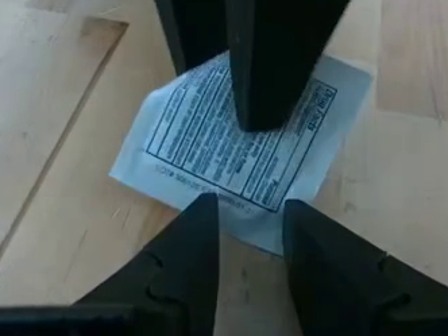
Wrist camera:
What left/right and up/down correction puts the white packet at pixel (240,136) dead ahead of the jaws? Round it. Answer in a sentence.

Go 0.00 metres to the left and 0.02 metres up.

